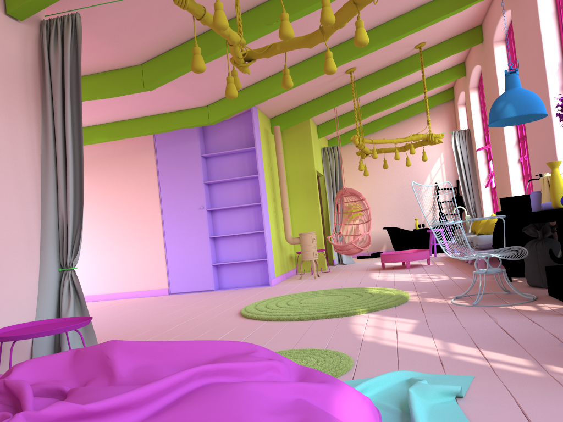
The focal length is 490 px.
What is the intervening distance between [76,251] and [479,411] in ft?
9.94

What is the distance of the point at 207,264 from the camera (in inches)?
327

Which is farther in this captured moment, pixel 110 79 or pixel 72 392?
pixel 110 79

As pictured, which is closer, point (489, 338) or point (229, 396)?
point (229, 396)

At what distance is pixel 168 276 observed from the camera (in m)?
8.49

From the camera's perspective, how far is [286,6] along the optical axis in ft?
17.0

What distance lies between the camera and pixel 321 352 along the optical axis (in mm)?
3263

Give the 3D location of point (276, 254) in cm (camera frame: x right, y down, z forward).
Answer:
(-9, 66, 864)

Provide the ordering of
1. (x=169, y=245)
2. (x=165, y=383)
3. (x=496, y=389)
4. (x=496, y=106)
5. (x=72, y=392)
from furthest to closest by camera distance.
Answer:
1. (x=169, y=245)
2. (x=496, y=106)
3. (x=496, y=389)
4. (x=72, y=392)
5. (x=165, y=383)

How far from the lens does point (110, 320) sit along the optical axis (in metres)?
6.14

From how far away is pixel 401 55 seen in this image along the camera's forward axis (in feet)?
28.1

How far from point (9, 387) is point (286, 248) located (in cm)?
797

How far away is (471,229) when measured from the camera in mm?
9235

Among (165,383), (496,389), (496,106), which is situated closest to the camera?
(165,383)

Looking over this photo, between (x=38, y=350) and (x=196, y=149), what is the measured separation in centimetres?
535

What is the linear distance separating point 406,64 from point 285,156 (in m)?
3.01

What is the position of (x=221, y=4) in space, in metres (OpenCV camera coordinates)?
(-0.37, -1.31, 3.01)

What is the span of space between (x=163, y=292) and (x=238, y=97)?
3.60 meters

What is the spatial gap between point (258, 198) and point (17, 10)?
5.20 metres

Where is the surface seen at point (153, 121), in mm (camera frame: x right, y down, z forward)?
(-2029, -1509, 7705)

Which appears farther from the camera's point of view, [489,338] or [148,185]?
[148,185]

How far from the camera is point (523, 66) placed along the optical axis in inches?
253

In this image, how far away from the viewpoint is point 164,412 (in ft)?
4.49
